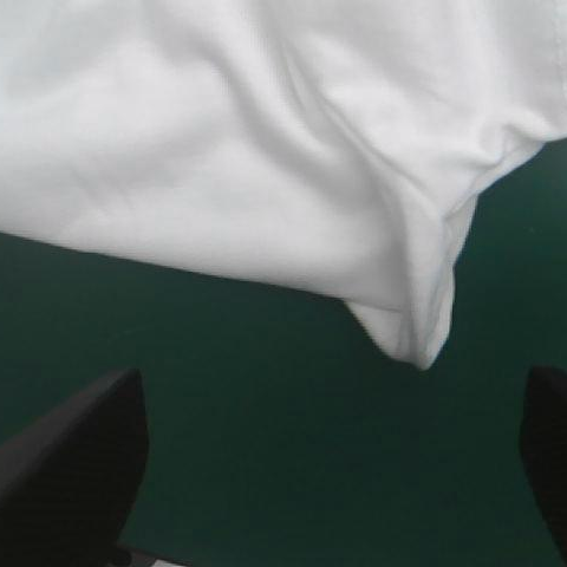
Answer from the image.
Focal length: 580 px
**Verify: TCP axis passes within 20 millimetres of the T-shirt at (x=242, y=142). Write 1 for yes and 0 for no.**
0

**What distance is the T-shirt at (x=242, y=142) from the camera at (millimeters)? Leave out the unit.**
168

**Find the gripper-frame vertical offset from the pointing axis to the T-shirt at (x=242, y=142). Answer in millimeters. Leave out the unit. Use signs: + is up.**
44

